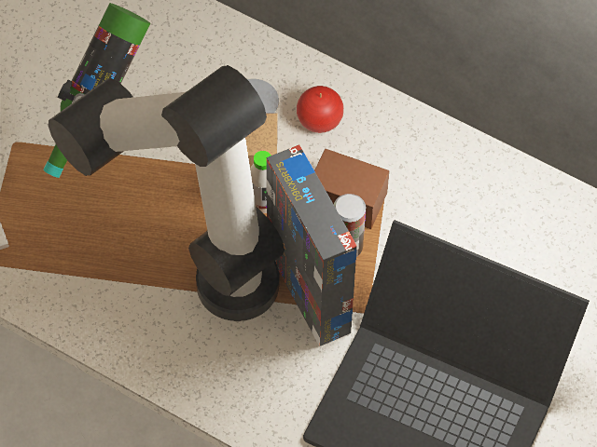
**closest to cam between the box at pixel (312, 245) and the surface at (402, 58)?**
box at pixel (312, 245)

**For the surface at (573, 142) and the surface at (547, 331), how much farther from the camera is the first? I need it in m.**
0.50

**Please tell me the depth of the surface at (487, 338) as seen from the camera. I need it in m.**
3.18

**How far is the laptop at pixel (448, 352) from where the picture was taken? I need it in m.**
3.22

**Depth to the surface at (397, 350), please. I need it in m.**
3.24

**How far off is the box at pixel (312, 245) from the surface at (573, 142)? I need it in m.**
0.79

